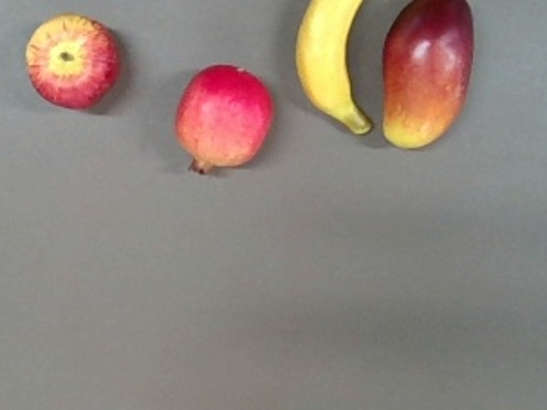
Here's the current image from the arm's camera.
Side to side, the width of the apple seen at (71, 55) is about 70 mm.
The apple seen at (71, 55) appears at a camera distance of 528 mm.
